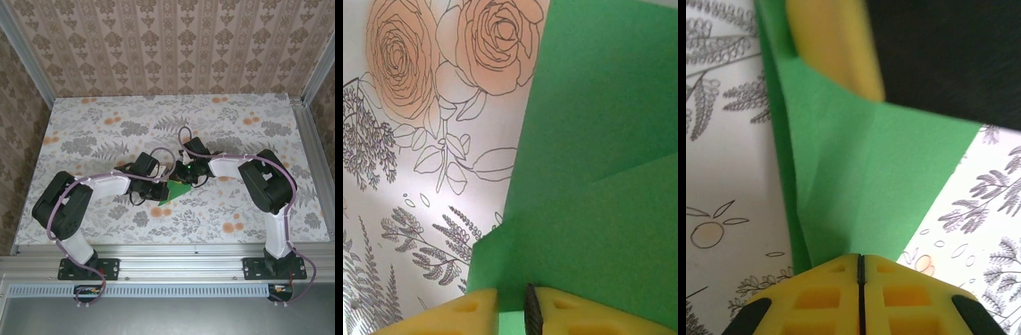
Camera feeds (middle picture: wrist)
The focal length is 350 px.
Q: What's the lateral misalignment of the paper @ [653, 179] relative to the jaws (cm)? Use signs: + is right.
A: +2.4
